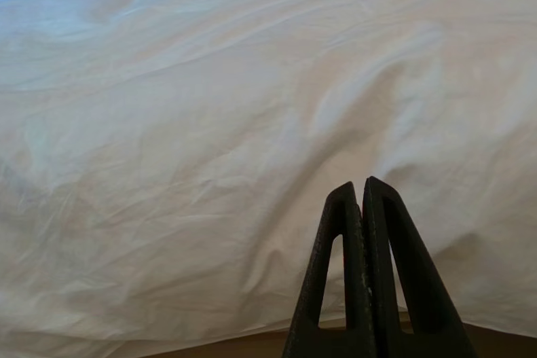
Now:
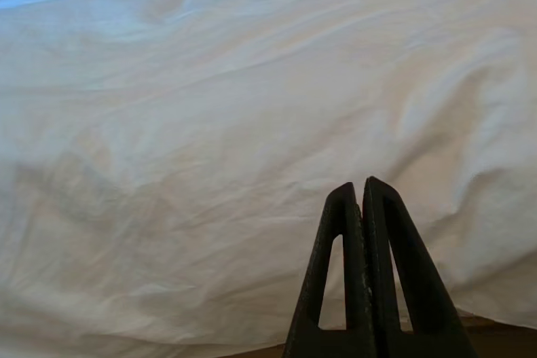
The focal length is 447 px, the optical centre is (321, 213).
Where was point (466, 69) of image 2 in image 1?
[383, 65]
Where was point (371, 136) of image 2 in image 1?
[285, 133]
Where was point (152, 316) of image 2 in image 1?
[79, 313]
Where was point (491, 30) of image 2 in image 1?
[415, 25]
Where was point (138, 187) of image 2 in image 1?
[56, 186]
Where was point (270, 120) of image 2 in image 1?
[187, 119]
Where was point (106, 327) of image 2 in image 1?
[34, 324]
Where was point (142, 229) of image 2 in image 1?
[63, 228]
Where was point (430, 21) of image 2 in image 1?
[362, 16]
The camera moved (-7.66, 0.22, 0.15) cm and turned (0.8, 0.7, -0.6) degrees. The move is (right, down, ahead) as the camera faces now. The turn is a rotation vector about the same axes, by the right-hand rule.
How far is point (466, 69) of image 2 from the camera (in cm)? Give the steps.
Same point in image 1: (383, 65)
Lens distortion: small
Without the rotation = (383, 65) rotated by (-0.8, -0.7, 0.6) degrees = (379, 73)
Disparity in x = 379 - 466 = -87 px
Pixels from centre = 379 - 321 = 58 px
Depth = (focal length · move right - pixels from centre · move ahead) / disparity = (447 · (-7.66) - 58 · 0.15) / (-87) = (-3424.02 - 8.7) / (-87) = -3432.72 / (-87) = 39.5 cm
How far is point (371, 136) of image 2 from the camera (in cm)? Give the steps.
Same point in image 1: (285, 133)
Lens distortion: small
Without the rotation = (285, 133) rotated by (-0.8, -0.7, 0.6) degrees = (280, 139)
Disparity in x = 280 - 371 = -91 px
Pixels from centre = 280 - 321 = -41 px
Depth = (focal length · move right - pixels from centre · move ahead) / disparity = (447 · (-7.66) - (-41) · 0.15) / (-91) = (-3424.02 - (-6.15)) / (-91) = -3417.87 / (-91) = 37.6 cm
